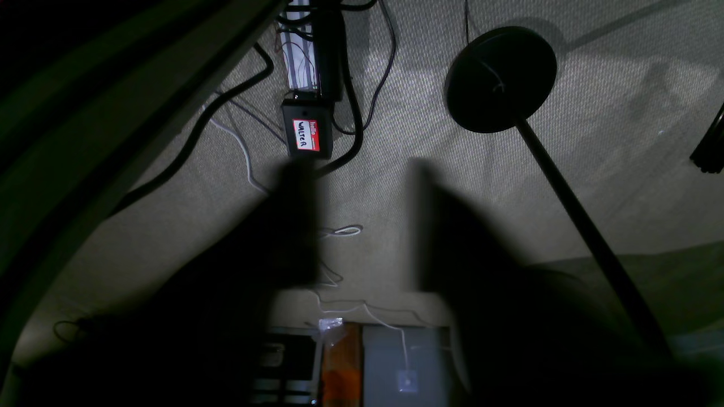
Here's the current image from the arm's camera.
Please identify which of the surface at (664, 24) and the surface at (685, 199) is nearest the camera. The surface at (664, 24) is closest.
What distance separates the surface at (721, 63) from the camera? Round it. The depth is 16 inches.
From the camera's viewpoint, is the surface at (560, 130) closer in than the surface at (585, 56)? Answer yes or no. no
depth from camera for the surface at (405, 42)
Round it. It's roughly 16 inches from the lens.
What's the range from the camera to the surface at (485, 156)? Round it. Estimated at 21 inches.
Compute the norm of the vector from the surface at (560, 130) to the surface at (485, 156). Round it. Approximately 5 inches.
